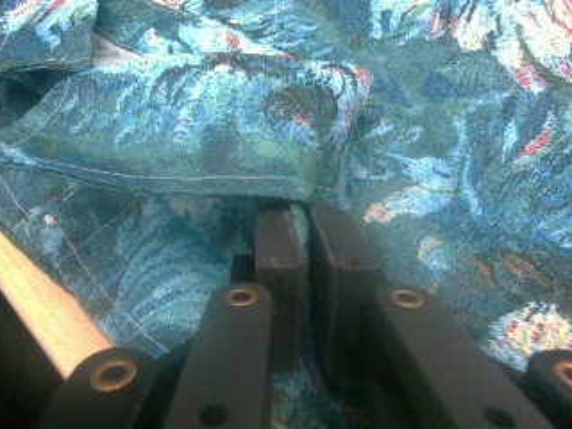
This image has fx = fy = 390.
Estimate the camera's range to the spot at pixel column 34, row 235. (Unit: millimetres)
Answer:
95 mm
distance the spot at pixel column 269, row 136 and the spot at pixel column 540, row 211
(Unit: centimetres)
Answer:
7.0 cm
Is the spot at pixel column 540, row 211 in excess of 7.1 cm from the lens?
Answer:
yes
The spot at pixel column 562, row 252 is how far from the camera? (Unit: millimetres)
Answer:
95 mm
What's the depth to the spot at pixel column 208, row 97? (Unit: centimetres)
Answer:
9.4 cm
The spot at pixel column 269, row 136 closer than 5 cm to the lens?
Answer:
no
